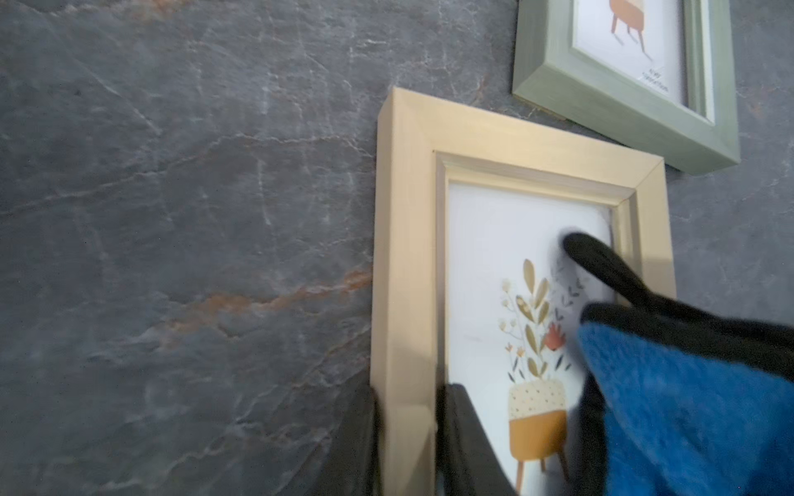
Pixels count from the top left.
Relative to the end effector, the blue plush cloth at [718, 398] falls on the right.
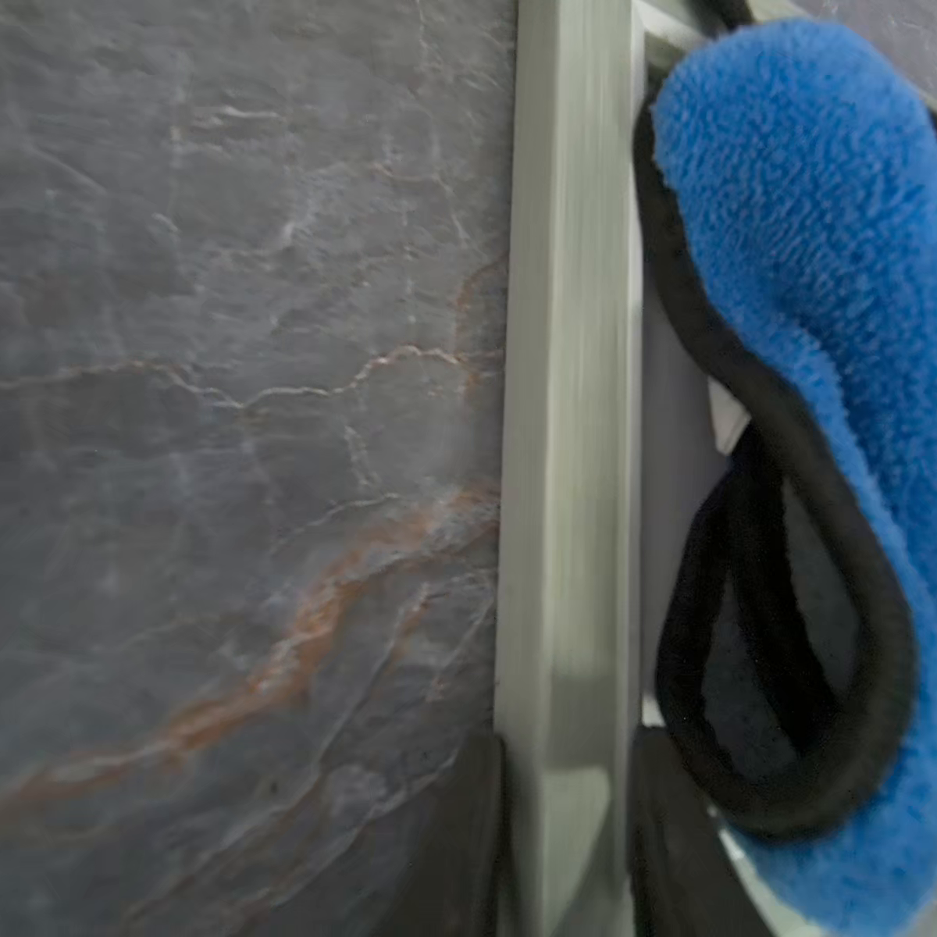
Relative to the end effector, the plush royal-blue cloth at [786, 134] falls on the right.
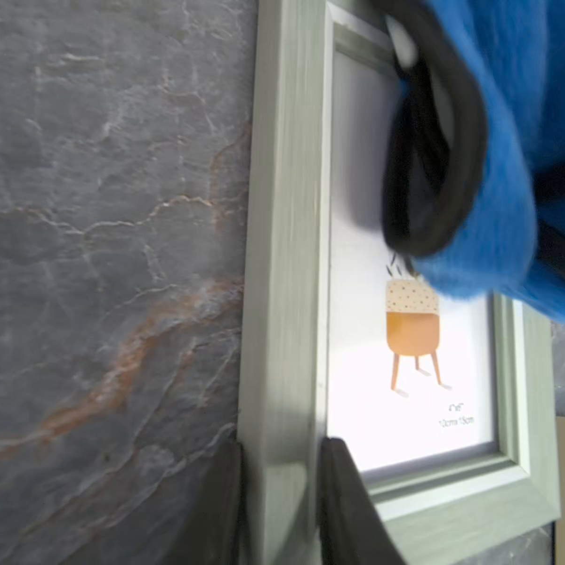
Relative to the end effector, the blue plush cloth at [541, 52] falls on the right.
